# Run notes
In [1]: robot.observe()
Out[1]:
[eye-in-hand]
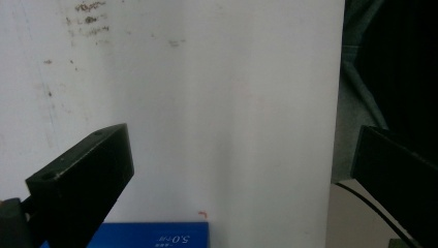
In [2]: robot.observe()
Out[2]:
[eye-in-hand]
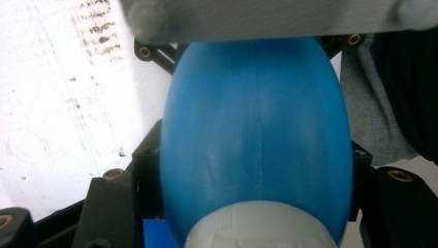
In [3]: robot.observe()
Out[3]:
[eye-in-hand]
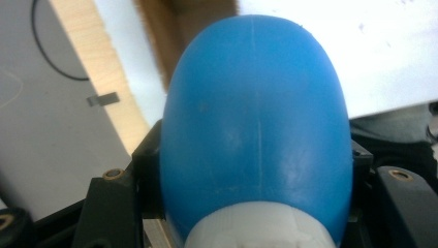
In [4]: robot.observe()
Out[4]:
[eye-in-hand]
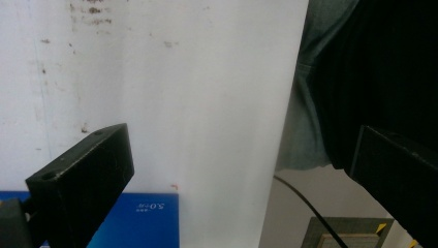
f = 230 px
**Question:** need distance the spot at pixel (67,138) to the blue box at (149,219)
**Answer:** 13.9 centimetres.

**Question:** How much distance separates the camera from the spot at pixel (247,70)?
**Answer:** 28.1 centimetres.

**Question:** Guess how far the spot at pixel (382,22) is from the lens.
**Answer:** 31.1 centimetres.

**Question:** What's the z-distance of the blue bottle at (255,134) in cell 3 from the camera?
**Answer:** 6.4 centimetres.

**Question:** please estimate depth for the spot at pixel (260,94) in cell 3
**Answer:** 6.6 centimetres.

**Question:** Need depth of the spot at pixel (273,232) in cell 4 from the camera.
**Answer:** 124.4 centimetres.

